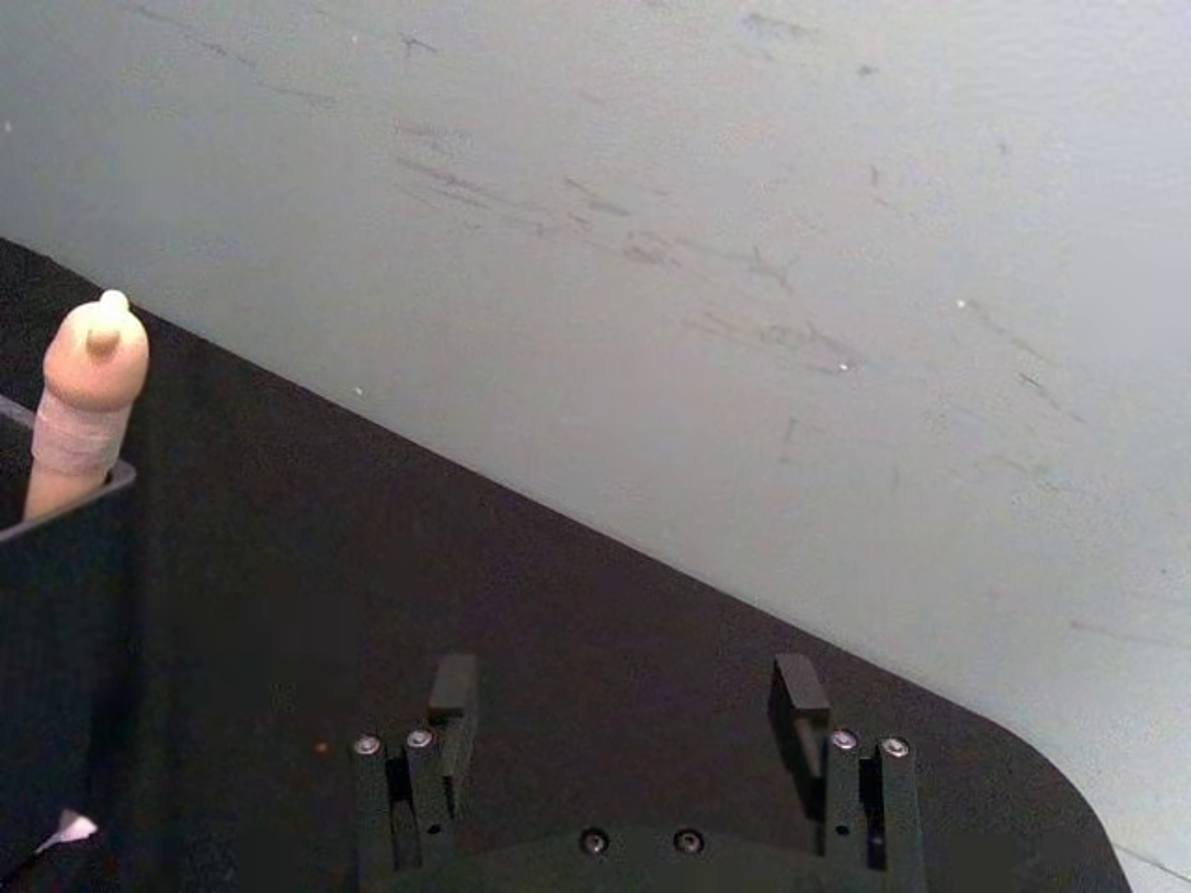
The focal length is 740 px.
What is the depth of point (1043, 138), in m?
0.322
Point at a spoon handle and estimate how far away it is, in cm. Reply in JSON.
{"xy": [90, 389], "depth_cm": 14.1}
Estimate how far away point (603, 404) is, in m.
0.431
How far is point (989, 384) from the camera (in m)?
0.365
